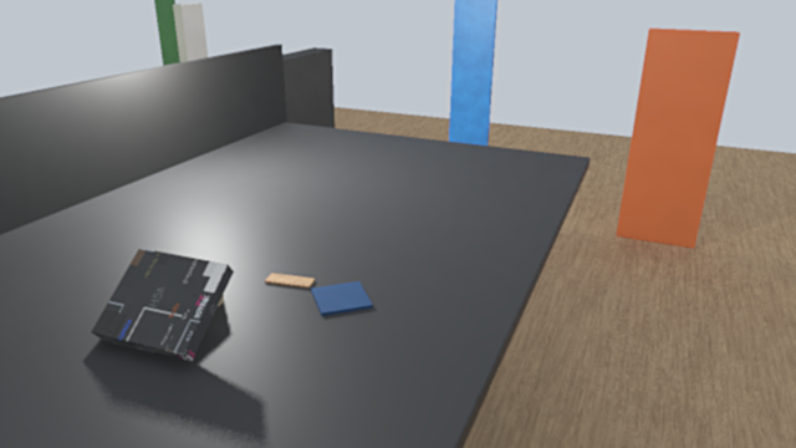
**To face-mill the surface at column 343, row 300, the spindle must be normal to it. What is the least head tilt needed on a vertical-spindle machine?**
around 0°

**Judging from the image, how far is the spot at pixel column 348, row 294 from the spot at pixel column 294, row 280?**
around 112 millimeters

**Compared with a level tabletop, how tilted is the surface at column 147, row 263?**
around 35°

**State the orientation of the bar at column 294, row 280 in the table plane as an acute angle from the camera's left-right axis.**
around 14°

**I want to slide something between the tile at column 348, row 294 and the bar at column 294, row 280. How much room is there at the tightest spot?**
around 10 millimeters

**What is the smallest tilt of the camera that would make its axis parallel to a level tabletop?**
around 23°

